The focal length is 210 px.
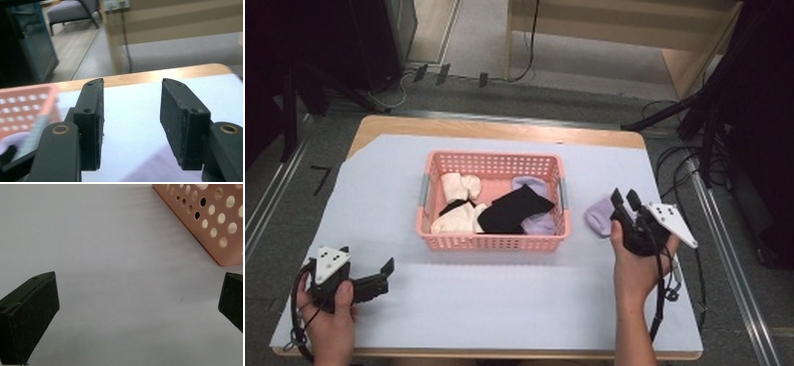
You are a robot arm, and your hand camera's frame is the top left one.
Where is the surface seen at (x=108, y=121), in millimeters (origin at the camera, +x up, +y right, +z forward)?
(-46, -20, 317)

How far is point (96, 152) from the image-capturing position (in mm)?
78

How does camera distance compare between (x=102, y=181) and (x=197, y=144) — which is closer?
(x=197, y=144)

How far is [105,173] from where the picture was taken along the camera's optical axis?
244 mm

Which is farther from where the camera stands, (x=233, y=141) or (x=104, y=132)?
(x=104, y=132)

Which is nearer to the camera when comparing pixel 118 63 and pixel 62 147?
pixel 62 147

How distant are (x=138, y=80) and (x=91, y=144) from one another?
36.7cm

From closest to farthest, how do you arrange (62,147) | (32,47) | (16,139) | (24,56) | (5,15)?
1. (62,147)
2. (16,139)
3. (5,15)
4. (24,56)
5. (32,47)

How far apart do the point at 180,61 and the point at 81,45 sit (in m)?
1.289

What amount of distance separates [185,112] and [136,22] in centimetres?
141.4

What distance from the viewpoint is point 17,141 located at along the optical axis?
0.281 meters

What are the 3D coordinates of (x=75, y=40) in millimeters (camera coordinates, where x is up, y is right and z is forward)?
(673, -616, 2781)

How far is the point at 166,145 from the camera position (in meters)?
0.264

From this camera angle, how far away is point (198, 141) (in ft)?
0.250

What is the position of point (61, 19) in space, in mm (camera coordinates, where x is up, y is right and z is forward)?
(1044, -883, 3011)

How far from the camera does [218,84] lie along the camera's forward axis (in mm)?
352

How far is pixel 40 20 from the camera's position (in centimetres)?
175.5

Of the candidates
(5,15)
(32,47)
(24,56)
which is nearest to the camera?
(5,15)

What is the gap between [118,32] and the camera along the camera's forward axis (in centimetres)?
145.0

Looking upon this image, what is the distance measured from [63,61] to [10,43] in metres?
0.914

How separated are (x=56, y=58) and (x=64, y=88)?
66.72 inches

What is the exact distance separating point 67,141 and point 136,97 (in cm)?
29.7

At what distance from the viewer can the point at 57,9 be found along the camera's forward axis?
2.938 meters
